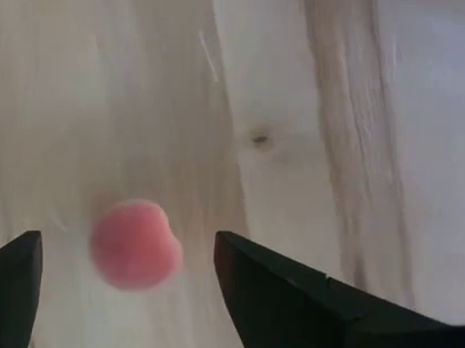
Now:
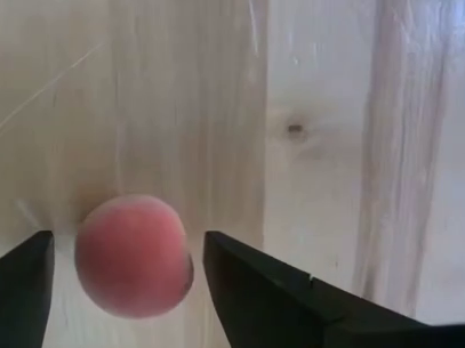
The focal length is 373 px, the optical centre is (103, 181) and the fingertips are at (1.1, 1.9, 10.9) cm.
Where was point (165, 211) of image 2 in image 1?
[154, 208]
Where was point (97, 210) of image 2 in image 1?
[105, 212]
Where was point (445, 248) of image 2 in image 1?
[428, 237]
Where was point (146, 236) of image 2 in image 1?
[139, 229]
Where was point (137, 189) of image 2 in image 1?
[136, 196]
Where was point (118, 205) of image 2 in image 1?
[118, 207]
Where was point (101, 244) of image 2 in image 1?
[105, 237]
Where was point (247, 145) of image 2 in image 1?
[221, 156]
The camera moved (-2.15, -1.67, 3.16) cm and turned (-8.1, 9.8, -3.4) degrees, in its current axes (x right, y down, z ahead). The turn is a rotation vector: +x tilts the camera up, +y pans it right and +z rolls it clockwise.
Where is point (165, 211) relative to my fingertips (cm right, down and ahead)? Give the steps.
Match in image 1: (154, 208)
Lens distortion: small
Without the rotation = (154, 208) rotated by (8.1, -9.8, 3.4) degrees = (90, 156)
Parallax in x = 90 - 165 = -75 px
Pixels from centre = 90 - 103 = -13 px
Depth = (focal length × move right - pixels from centre × move ahead) / parallax = (373 × (-2.15) - (-13) × 3.16) / (-75) = (-801.95 - (-41.08)) / (-75) = -760.87 / (-75) = 10.1 cm
Right of the camera = (x - centre x) × depth / focal length = (165 - 103) × 10.1 / 373 = 1.7 cm
Down from the camera = (y - centre y) × depth / focal length = (211 - 181) × 10.1 / 373 = 0.8 cm
Offset = (right, down, depth) - fingertips = (1.7, 0.8, 10.1) - (1.1, 1.9, 10.9) = (0.6, -1.1, -0.8) cm
Between the fingers? maybe
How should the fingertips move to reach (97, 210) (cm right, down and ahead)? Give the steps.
Match in image 1: (105, 212)
Lens distortion: small
Without the rotation = (105, 212) rotated by (8.1, -9.8, 3.4) degrees = (40, 157)
Parallax in x = 40 - 97 = -57 px
Pixels from centre = 40 - 103 = -63 px
Depth = (focal length × move right - pixels from centre × move ahead) / parallax = (373 × (-2.15) - (-63) × 3.16) / (-57) = (-801.95 - (-199.08)) / (-57) = -602.87 / (-57) = 10.6 cm
Right of the camera = (x - centre x) × depth / focal length = (97 - 103) × 10.6 / 373 = -0.2 cm
Down from the camera = (y - centre y) × depth / focal length = (210 - 181) × 10.6 / 373 = 0.8 cm
Offset = (right, down, depth) - fingertips = (-0.2, 0.8, 10.6) - (1.1, 1.9, 10.9) = (-1.3, -1.1, -0.3) cm
Between the fingers? maybe
